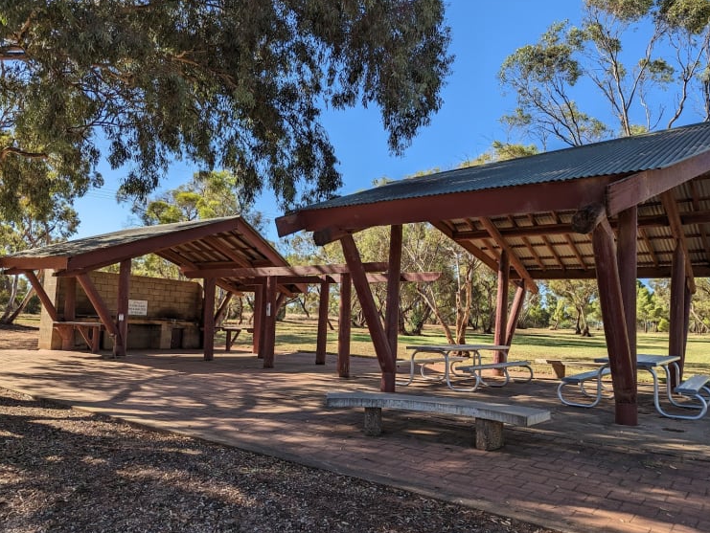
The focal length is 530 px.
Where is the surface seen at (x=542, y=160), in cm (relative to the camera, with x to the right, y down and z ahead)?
(294, -166, 835)

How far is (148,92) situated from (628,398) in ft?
25.1

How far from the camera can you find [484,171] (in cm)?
855

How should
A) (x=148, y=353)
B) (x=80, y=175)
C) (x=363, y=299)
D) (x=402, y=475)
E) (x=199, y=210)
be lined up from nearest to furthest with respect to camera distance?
1. (x=402, y=475)
2. (x=363, y=299)
3. (x=80, y=175)
4. (x=148, y=353)
5. (x=199, y=210)

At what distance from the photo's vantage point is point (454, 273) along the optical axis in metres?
34.4

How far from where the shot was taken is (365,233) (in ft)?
100

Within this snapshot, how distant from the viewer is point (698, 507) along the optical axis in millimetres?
3653

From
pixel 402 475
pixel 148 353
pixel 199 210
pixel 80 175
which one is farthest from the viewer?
pixel 199 210

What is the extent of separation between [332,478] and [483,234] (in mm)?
7554

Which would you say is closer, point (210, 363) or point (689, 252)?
point (689, 252)

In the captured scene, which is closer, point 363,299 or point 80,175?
point 363,299

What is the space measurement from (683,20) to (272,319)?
18.2 metres

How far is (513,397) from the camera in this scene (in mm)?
8187

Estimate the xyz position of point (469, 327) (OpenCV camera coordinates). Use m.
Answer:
(12.13, 6.47, 56.12)

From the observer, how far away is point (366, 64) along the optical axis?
32.4ft

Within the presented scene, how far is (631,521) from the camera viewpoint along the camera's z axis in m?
3.37

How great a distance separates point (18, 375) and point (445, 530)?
885cm

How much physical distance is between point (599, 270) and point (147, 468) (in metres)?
4.74

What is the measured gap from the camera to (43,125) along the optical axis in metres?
8.16

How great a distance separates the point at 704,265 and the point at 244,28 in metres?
10.3

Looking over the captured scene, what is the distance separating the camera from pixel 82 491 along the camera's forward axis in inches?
147

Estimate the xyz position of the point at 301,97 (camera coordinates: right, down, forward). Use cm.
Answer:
(-110, -349, 1108)

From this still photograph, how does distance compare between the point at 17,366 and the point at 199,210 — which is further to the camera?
the point at 199,210
